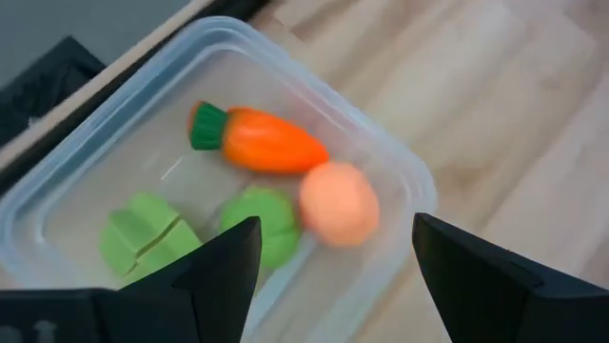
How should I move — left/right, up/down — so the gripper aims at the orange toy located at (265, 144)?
3.6 cm to the left, then 0.8 cm up
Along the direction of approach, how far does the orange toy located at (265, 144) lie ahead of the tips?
roughly 8.7 cm
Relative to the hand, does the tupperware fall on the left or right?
left
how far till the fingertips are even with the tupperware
roughly 11.6 cm
